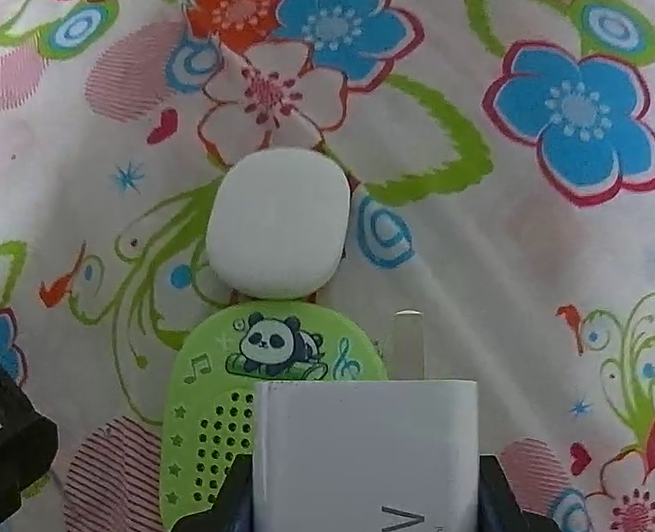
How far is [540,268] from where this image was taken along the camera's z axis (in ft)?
0.578

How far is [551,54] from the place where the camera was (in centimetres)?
21.2

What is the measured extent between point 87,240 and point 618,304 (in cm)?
20.5

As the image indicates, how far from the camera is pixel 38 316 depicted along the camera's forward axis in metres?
0.193

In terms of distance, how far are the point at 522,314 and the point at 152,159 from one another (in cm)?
15.7

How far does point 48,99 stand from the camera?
237 mm

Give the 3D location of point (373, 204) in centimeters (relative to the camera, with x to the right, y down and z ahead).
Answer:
(1.6, -2.2, 19.1)

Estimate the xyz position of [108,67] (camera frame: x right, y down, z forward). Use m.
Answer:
(-0.110, -0.102, 0.239)

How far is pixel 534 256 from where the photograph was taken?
17.8cm

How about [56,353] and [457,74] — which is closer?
[56,353]

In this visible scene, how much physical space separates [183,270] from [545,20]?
0.199 meters

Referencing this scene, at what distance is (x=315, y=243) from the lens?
0.171 m

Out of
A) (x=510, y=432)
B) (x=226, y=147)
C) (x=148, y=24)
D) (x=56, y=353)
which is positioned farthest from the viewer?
(x=148, y=24)

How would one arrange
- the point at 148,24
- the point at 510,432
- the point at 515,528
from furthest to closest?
the point at 148,24, the point at 510,432, the point at 515,528

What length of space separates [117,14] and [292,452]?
0.262 m

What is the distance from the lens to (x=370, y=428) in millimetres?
98

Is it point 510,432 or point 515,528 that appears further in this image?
point 510,432

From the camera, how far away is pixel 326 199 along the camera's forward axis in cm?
17.7

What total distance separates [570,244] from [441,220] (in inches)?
1.89

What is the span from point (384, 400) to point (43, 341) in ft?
0.503

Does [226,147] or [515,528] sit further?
[226,147]

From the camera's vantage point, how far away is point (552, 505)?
145 mm

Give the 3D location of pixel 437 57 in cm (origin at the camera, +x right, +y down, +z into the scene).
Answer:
(4.6, -9.2, 21.5)
